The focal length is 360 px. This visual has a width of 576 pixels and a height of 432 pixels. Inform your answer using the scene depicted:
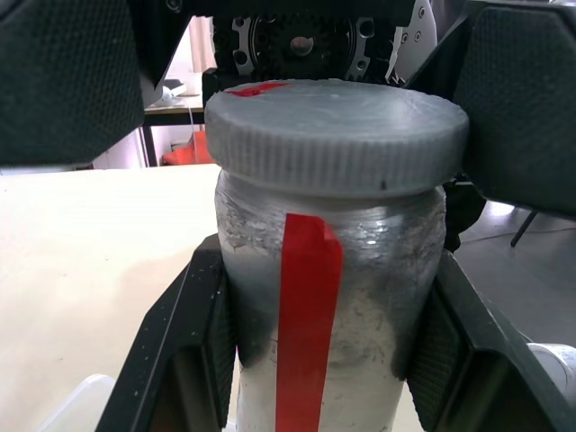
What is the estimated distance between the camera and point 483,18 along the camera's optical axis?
63 mm

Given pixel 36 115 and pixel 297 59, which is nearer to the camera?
pixel 36 115

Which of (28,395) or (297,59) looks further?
(28,395)

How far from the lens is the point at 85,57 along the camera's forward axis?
0.176 ft

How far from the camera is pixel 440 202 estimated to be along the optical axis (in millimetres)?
65

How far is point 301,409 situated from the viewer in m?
0.074

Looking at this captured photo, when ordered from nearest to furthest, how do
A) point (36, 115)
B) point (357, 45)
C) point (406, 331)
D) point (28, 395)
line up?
point (36, 115), point (406, 331), point (357, 45), point (28, 395)

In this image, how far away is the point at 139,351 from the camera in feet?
0.193

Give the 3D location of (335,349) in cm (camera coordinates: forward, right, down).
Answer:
(6.6, 0.9, 2.5)

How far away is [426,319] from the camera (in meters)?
0.072

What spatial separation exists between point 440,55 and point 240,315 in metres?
0.070

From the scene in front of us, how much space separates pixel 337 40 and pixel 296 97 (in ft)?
0.167

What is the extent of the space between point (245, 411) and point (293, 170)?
0.065 metres

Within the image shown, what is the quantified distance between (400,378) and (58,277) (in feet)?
1.364

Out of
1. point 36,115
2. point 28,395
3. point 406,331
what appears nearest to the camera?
point 36,115

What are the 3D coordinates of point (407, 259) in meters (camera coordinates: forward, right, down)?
(0.061, 0.021, 0.008)

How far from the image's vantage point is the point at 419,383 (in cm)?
7.4

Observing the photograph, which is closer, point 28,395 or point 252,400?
point 252,400

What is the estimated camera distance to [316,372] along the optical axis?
0.069 metres

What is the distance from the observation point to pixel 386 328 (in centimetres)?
6.6

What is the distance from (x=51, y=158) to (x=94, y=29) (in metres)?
0.022

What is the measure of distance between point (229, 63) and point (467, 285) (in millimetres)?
95

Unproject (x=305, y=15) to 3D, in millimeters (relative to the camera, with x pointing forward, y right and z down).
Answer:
(100, 5, -57)
